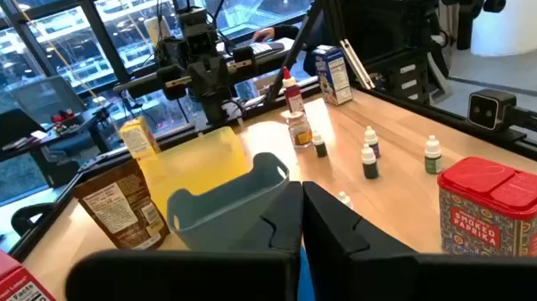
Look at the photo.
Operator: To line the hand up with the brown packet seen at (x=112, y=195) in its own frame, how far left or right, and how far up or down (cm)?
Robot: 21.1cm to the left; 12.8cm down
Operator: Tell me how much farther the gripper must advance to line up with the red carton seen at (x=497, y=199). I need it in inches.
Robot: 3.0in
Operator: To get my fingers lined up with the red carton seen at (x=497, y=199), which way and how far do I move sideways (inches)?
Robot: 5.6in to the right
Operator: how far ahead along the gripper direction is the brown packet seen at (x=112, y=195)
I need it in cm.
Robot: 21.8cm
